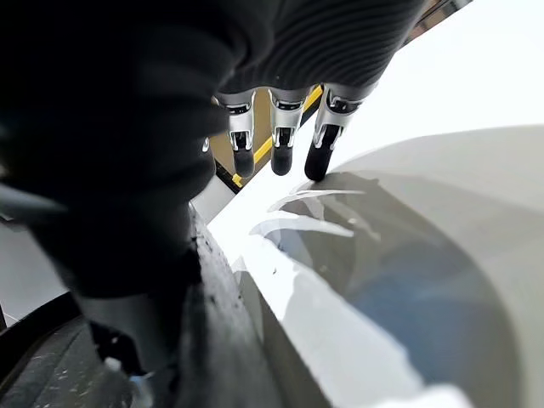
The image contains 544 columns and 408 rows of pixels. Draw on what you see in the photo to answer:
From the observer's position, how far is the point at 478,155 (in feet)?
0.290

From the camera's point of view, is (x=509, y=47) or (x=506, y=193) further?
(x=509, y=47)

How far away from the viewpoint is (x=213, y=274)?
73 millimetres

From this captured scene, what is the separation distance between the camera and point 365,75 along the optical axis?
74mm

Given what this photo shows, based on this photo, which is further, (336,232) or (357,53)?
(336,232)

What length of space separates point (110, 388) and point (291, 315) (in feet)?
0.157

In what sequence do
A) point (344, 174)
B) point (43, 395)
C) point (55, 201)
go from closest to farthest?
point (55, 201)
point (43, 395)
point (344, 174)

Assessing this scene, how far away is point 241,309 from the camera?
68 mm

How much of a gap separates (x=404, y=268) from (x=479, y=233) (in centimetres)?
2.4

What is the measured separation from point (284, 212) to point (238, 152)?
0.042 m

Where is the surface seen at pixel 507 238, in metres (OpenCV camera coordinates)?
(0.066, 0.007, 0.068)

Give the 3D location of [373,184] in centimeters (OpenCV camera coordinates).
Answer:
(5.2, -1.3, 12.1)

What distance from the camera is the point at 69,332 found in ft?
0.303

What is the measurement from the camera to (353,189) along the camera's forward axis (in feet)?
0.413

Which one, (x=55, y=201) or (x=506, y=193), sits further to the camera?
(x=506, y=193)

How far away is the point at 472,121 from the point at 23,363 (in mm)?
170

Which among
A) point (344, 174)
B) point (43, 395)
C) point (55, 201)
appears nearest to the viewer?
point (55, 201)

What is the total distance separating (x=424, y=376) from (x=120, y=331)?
7.4 centimetres

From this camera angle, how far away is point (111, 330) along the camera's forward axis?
0.064m

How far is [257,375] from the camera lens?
5.0 centimetres

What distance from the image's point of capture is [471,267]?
7.4cm

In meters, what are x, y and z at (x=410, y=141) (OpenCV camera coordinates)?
(0.068, -0.033, 0.118)

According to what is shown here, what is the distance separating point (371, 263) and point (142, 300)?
0.077 meters
